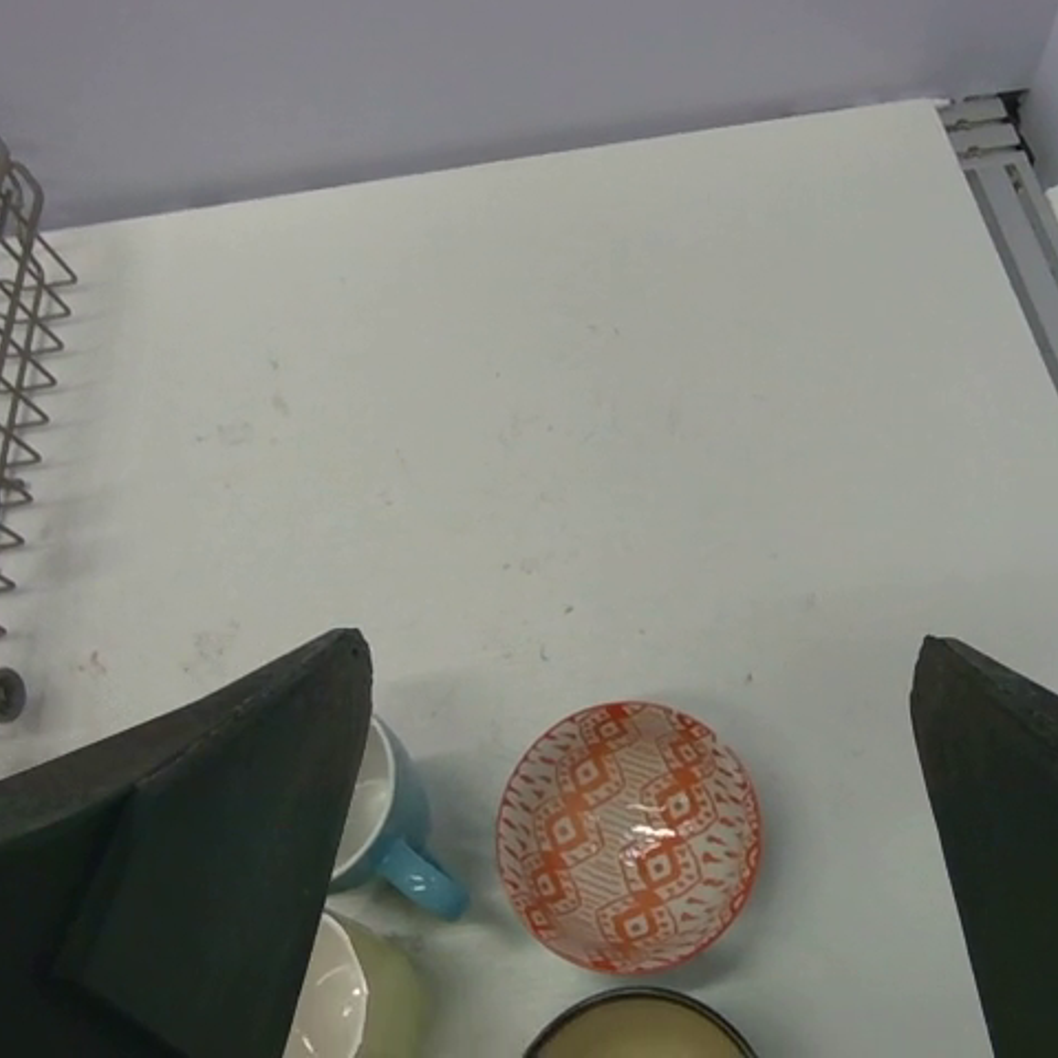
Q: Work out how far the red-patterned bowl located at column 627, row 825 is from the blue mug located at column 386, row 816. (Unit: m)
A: 0.130 m
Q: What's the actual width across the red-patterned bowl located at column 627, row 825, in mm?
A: 117 mm
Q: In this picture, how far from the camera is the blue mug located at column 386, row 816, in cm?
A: 38.2 cm
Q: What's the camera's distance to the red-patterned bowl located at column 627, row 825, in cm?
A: 46.8 cm
